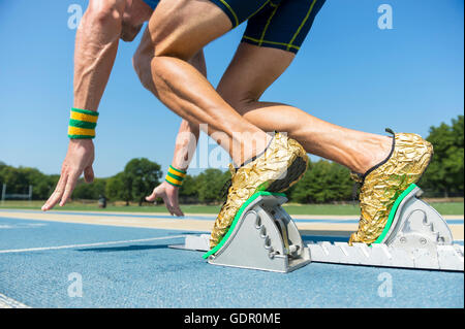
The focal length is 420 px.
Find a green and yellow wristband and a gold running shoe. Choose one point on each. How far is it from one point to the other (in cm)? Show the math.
Green and yellow wristband: pixel (82, 124), depth ≈ 96.4 cm
Gold running shoe: pixel (389, 183), depth ≈ 91.9 cm
Offset in the image plane ≈ 69.7 cm
Depth offset = 96.4 − 91.9 = 4.5 cm
Total distance = √(offset in the image plane² + depth offset²) = √(69.7² + 4.5²) = 69.8 cm
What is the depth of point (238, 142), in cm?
88.9
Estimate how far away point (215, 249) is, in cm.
91.2
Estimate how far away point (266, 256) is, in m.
0.833
